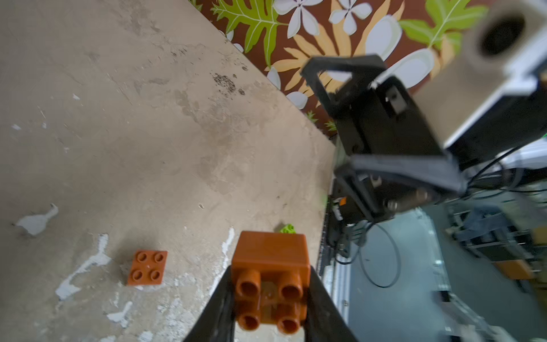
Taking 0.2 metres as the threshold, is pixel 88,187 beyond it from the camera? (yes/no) Yes.
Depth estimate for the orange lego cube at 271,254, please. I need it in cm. 7.9 centimetres.
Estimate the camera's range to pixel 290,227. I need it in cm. 36.5 centimetres.
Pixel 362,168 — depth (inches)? 4.5 inches.
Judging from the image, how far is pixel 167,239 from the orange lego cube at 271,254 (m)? 0.236 metres.
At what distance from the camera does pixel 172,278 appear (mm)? 245 millimetres.
